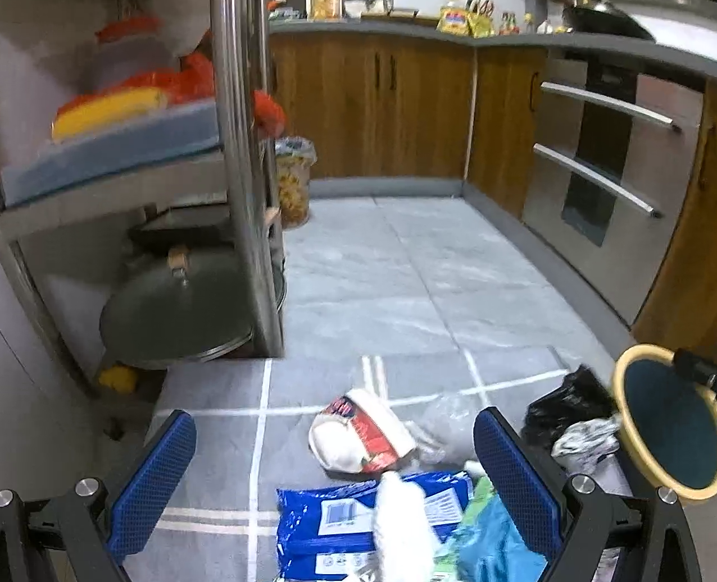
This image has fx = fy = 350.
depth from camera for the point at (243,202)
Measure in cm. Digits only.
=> 32.5
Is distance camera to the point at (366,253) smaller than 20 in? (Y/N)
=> N
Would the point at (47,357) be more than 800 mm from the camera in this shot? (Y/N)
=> N
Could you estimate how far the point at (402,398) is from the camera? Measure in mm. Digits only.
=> 366
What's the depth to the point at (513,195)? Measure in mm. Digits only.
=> 1177
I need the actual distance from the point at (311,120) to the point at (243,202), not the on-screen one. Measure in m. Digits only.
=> 1.145
